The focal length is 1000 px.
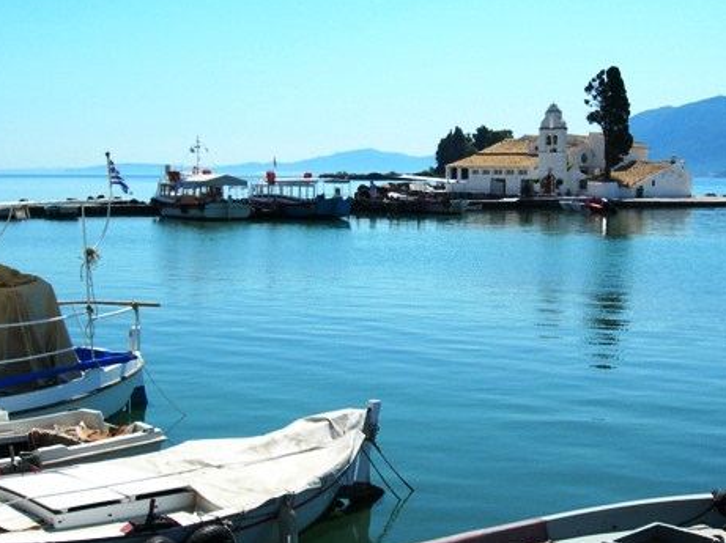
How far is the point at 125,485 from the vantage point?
1234 cm

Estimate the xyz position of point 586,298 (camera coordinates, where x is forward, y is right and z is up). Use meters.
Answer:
(40.52, 9.10, -1.09)

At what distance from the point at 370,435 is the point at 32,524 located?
19.0 feet

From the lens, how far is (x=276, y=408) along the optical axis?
21.4m

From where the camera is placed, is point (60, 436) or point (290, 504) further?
point (60, 436)

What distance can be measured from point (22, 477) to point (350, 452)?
4533mm

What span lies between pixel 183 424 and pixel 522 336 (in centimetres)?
1320

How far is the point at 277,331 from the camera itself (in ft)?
103

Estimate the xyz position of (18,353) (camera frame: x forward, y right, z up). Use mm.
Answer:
(18234, -6147, -1461)

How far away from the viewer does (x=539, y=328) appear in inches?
1274

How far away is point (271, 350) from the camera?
91.9ft

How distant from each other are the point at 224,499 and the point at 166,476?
1041mm

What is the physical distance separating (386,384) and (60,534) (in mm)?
12959

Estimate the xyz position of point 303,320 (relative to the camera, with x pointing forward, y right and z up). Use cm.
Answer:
(3371, -199, -163)

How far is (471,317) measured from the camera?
3451 cm

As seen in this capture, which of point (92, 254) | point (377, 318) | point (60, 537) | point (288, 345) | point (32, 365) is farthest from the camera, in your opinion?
point (377, 318)

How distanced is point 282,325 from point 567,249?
1417 inches

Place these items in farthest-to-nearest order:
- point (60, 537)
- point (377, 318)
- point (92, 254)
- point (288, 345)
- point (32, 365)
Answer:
point (377, 318), point (288, 345), point (92, 254), point (32, 365), point (60, 537)

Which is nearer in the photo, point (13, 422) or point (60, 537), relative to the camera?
point (60, 537)

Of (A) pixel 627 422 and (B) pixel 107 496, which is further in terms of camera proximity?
(A) pixel 627 422

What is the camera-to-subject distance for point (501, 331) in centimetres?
3147

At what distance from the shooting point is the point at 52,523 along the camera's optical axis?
11.3m

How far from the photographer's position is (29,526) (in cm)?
1128
